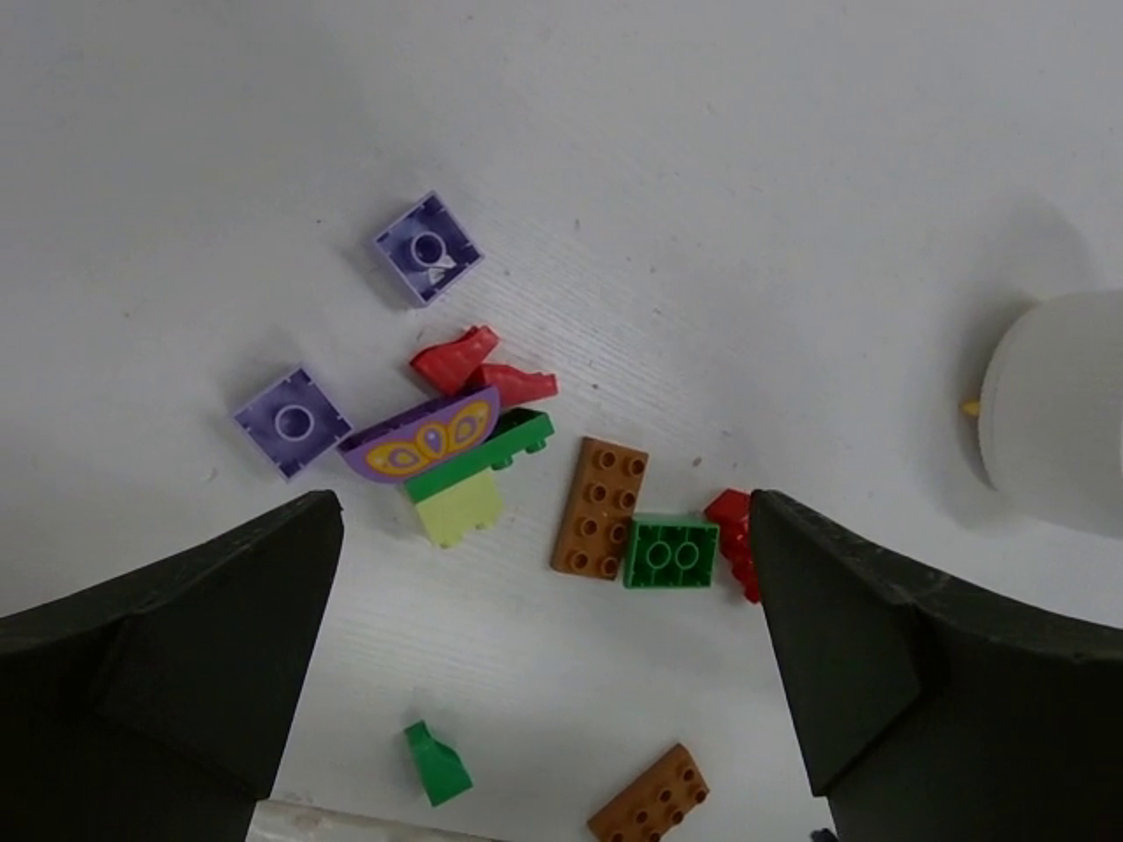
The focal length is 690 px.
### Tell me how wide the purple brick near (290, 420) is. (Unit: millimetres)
29

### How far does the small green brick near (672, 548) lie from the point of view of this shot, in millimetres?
327

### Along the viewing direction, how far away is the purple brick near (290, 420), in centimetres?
24.8

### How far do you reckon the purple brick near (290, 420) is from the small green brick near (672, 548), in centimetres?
18.0

